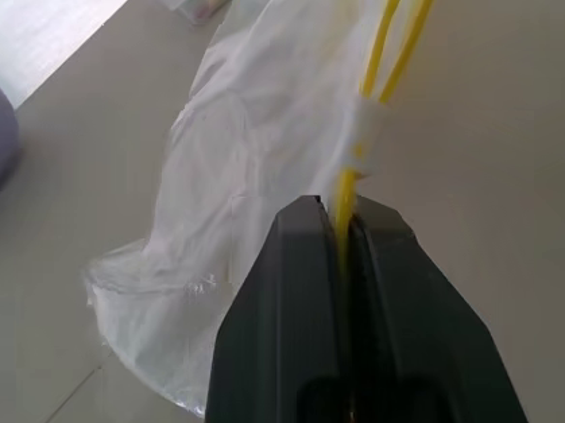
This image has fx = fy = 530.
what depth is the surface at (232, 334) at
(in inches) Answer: Looks like 2.7 inches.
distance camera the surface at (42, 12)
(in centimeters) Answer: It's 69.5 centimeters away.
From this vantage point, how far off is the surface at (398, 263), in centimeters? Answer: 7.1 centimeters.
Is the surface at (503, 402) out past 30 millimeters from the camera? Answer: yes
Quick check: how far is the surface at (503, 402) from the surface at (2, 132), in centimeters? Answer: The distance is about 42.8 centimeters.
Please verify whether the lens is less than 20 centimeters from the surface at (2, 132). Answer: no
